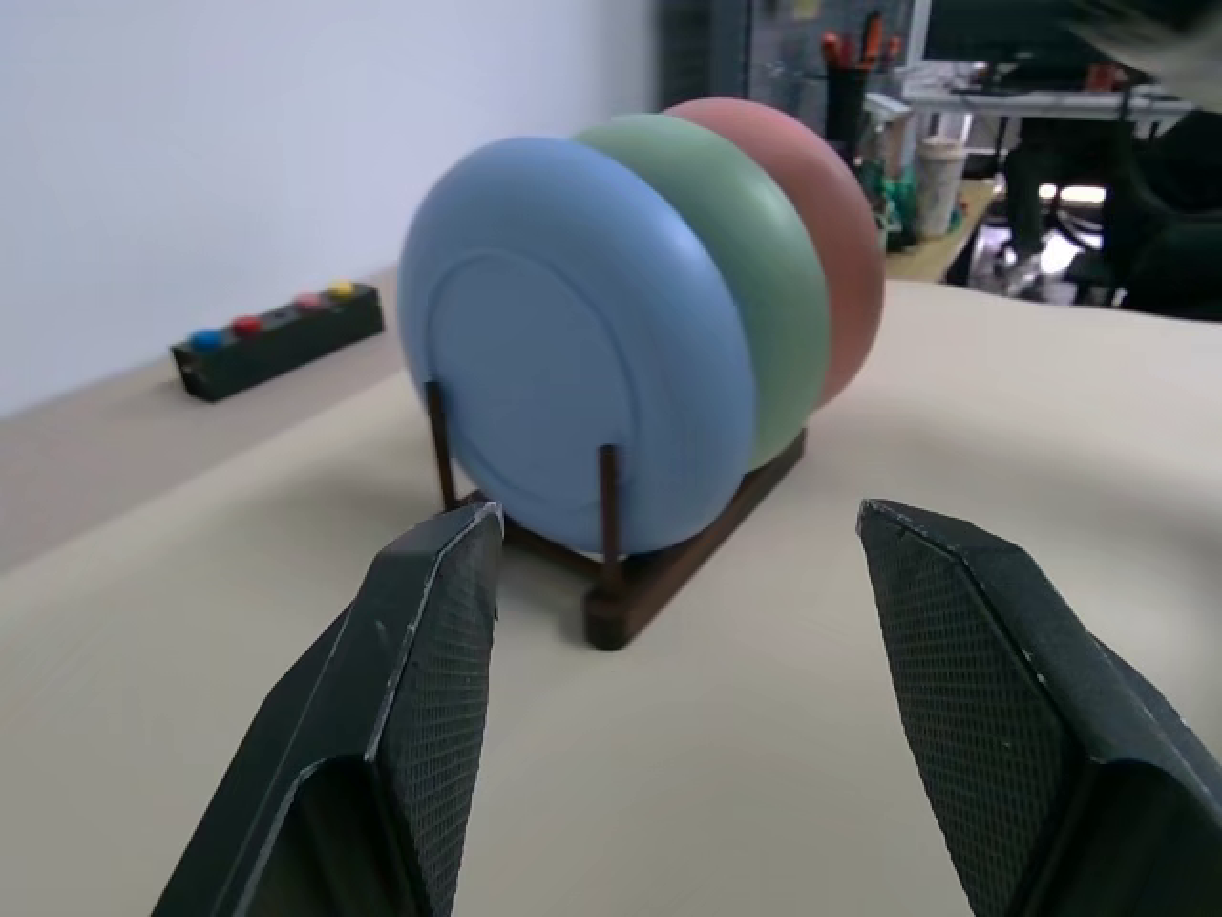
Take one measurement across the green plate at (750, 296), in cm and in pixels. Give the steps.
Actual size ~ 13.8 cm
Edges: (654, 115), (810, 408)
Size in the image = sqrt((810 - 654)**2 + (408 - 115)**2) = 332 px
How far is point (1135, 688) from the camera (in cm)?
6.3
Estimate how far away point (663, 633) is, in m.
0.305
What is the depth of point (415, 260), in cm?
29.9
